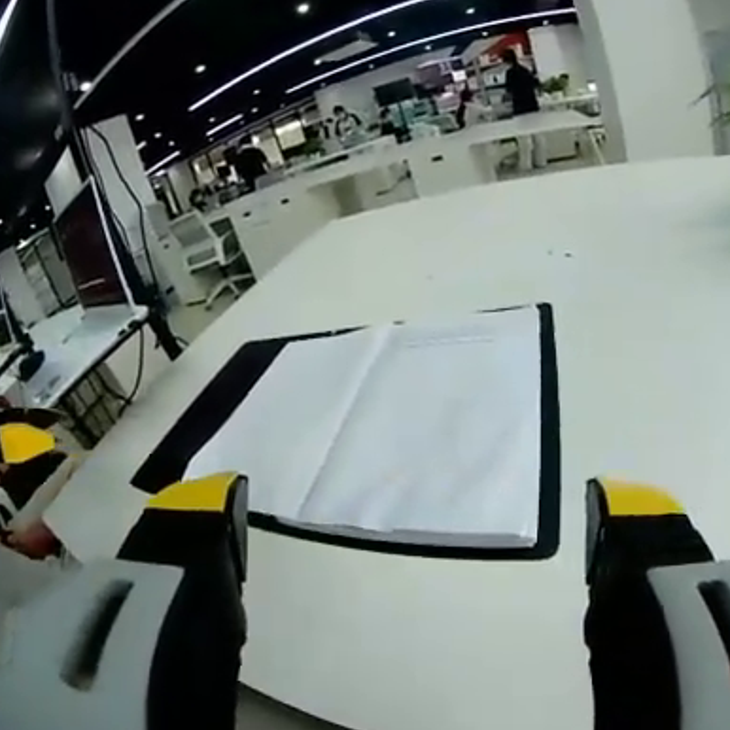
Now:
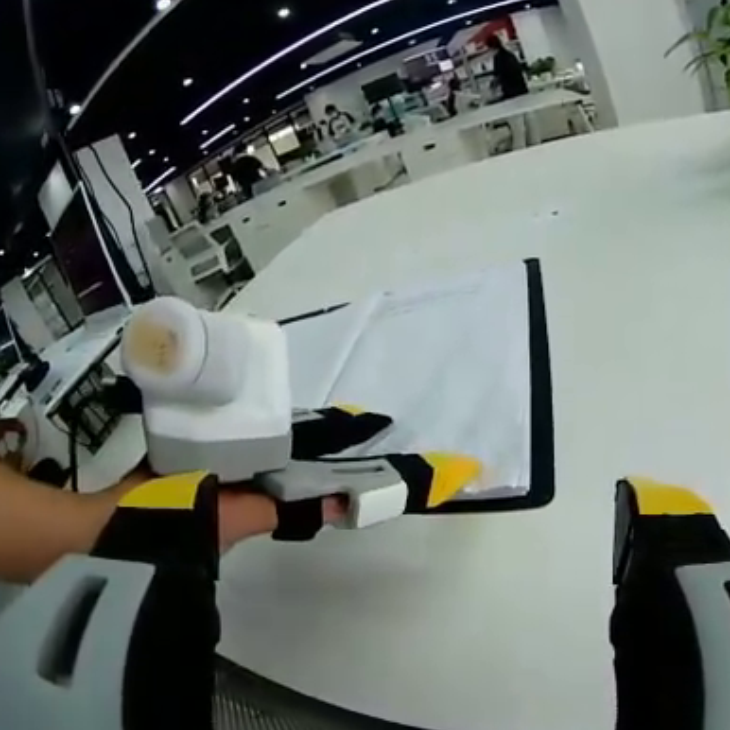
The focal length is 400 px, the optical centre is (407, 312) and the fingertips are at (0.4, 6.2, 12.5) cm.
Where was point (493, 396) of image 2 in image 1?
[504, 446]
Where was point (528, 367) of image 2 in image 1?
[538, 419]
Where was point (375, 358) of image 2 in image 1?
[387, 393]
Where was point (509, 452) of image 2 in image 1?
[518, 503]
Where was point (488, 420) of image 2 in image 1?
[499, 470]
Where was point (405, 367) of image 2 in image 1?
[417, 407]
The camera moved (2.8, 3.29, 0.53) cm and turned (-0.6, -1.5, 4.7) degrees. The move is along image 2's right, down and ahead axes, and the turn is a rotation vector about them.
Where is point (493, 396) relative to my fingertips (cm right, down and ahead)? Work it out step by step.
Match in image 1: (504, 446)
Lens distortion: too large to triangulate
Depth ~ 28.3 cm
Right of the camera ~ 6.3 cm
Down from the camera ~ 6.1 cm
From the fingertips = (right, down, depth) - fingertips = (6.3, 6.1, 28.3) - (0.4, 6.2, 12.5) = (5.9, -0.1, 15.8) cm
Between the fingers? no
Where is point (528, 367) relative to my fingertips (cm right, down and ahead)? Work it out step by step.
Match in image 1: (538, 419)
Lens distortion: too large to triangulate
Depth ~ 29.6 cm
Right of the camera ~ 9.3 cm
Down from the camera ~ 4.2 cm
From the fingertips = (right, down, depth) - fingertips = (9.3, 4.2, 29.6) - (0.4, 6.2, 12.5) = (8.9, -2.0, 17.1) cm
Between the fingers? no
